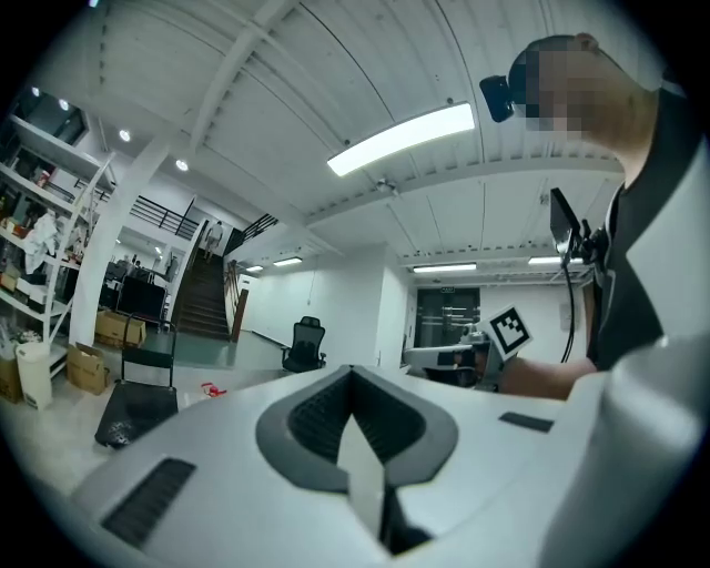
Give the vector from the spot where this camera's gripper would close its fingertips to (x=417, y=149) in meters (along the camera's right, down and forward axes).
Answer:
(0.648, -1.416, 1.234)

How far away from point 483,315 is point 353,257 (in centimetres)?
387.0

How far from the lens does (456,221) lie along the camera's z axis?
2237 millimetres

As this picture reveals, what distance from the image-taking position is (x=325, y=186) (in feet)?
6.771

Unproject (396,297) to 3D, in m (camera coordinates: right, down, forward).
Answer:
(0.971, 0.272, 3.575)

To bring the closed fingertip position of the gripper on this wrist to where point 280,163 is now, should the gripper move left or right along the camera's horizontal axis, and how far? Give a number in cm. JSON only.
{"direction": "left", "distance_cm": 89.3}

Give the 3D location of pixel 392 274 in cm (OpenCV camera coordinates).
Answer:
(83.7, -22.6, 343.7)

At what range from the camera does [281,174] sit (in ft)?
6.209

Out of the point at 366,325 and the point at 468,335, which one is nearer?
the point at 468,335

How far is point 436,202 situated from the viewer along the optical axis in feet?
6.516

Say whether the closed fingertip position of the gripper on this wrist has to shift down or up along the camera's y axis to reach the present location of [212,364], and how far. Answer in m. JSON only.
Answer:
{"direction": "down", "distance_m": 1.010}

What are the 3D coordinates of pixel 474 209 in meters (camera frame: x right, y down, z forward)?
(1.688, -1.056, 1.904)

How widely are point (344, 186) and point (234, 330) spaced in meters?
3.733

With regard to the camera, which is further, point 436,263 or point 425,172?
point 436,263

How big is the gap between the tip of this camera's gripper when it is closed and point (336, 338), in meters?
3.303

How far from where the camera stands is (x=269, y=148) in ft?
4.896

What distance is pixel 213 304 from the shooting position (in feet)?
12.377

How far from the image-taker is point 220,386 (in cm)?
163.3

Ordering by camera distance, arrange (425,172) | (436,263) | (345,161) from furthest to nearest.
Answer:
(436,263), (425,172), (345,161)

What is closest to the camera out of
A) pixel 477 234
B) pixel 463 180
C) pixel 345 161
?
pixel 345 161

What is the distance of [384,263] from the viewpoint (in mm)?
3151

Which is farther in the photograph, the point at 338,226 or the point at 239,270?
the point at 239,270

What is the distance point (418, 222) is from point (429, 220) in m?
0.179

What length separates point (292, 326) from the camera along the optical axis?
415.3 cm

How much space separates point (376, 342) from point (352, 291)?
1120 millimetres

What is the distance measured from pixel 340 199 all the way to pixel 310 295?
2.503 m

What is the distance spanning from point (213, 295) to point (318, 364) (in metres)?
4.028
